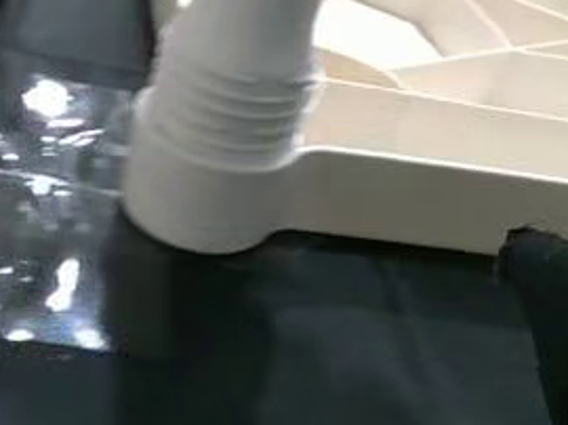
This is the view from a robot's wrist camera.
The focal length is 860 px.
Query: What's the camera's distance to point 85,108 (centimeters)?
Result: 31.9
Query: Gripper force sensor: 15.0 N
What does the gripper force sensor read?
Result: 15.0 N
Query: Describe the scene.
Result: A pale plastic piece with a round corner post and a straight side wall rests on a dark surface. Crumpled-looking shiny clear material with bright reflections lies at the left, and a dark object pokes in from the right edge.
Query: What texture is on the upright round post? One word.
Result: Ribbed
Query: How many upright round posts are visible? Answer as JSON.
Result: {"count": 1}
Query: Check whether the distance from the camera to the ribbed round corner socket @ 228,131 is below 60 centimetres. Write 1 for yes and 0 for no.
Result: 1
